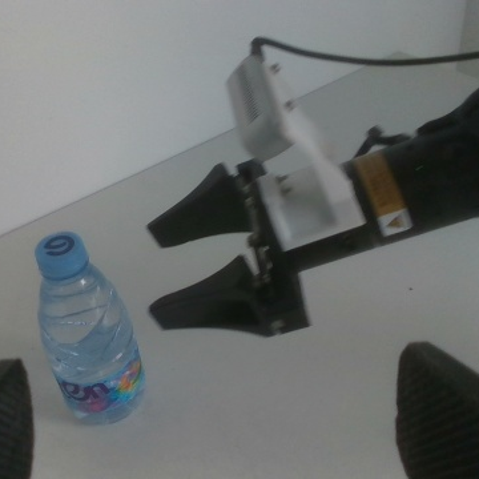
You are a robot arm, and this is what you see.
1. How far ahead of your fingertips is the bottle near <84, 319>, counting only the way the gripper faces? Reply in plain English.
Moving straight along its axis, the tool tip reaches the level of the bottle near <84, 319> after 27.3 centimetres.
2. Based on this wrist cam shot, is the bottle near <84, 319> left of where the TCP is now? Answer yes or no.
yes
